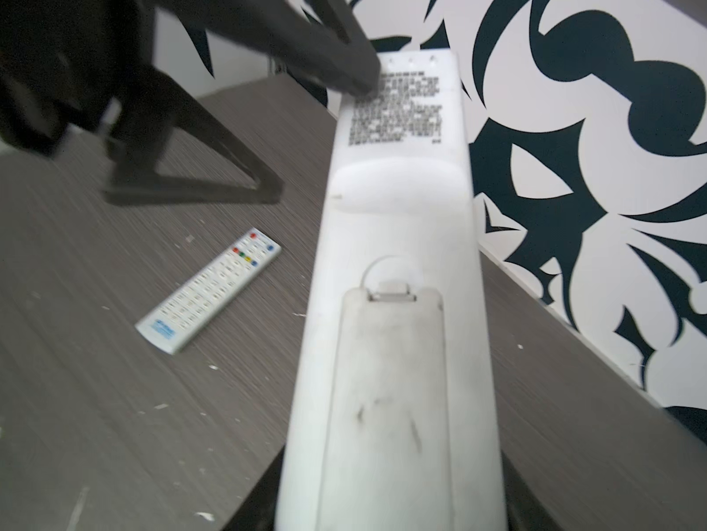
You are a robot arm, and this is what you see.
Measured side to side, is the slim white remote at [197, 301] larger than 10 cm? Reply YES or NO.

NO.

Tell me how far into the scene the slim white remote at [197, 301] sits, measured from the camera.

36.2 cm.

